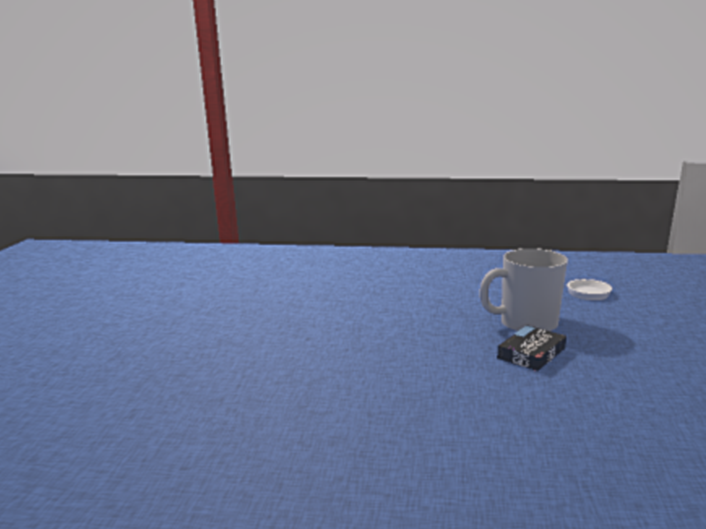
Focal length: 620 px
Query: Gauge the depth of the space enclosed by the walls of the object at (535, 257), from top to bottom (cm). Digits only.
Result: 7.1
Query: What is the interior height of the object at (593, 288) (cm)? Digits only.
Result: 0.8
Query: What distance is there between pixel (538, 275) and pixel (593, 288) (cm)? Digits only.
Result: 19.5
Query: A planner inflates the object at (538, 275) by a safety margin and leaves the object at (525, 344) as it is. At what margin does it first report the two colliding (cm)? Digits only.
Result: 1.7
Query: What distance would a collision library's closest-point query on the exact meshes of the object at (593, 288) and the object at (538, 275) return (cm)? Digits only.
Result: 7.3
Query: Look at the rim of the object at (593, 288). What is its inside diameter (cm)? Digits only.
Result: 5.1
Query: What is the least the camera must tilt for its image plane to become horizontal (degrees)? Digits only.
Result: 72
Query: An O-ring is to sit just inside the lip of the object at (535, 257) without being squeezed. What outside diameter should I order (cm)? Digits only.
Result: 6.8
